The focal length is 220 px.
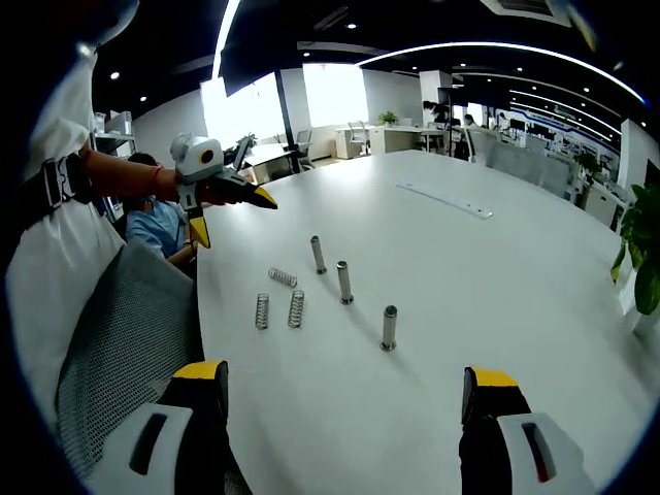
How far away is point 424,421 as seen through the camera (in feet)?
0.474

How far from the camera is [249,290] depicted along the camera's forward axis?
30.9 cm

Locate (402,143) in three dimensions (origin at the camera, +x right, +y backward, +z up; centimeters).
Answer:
(120.5, -356.8, 226.4)

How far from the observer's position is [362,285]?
292 millimetres

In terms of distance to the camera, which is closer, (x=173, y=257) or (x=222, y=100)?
(x=173, y=257)

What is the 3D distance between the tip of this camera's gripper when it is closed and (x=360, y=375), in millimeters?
83

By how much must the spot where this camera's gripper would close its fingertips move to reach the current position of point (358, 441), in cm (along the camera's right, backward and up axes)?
(1.2, -1.3, -8.8)

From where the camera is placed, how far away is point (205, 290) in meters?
0.319

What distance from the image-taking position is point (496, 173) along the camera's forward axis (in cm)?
71.9

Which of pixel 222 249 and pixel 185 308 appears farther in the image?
pixel 222 249

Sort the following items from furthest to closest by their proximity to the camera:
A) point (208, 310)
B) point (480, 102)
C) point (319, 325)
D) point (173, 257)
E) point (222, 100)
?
point (222, 100) → point (480, 102) → point (173, 257) → point (208, 310) → point (319, 325)

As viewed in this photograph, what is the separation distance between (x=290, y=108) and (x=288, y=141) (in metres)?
3.763

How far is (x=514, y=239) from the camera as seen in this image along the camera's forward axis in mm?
333

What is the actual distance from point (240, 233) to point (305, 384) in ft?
1.276

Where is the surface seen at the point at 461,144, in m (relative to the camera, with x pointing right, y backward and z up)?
(2.440, -3.393, 2.367)

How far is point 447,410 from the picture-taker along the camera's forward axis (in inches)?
5.77

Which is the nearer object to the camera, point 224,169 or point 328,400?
point 328,400

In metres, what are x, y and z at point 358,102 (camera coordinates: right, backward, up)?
(0.457, -4.099, 3.768)

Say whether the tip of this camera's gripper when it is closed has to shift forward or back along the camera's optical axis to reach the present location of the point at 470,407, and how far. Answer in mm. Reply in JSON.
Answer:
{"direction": "back", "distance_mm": 35}

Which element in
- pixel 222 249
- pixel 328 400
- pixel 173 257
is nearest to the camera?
pixel 328 400

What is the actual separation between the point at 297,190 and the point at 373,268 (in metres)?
0.461

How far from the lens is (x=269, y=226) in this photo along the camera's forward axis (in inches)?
18.61

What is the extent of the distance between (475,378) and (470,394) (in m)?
0.015

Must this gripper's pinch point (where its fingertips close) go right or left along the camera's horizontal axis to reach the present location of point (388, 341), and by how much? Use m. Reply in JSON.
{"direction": "right", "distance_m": 0.045}

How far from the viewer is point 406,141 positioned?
140.82 inches

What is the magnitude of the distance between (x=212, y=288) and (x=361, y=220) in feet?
1.025

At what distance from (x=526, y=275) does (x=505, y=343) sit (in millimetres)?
151
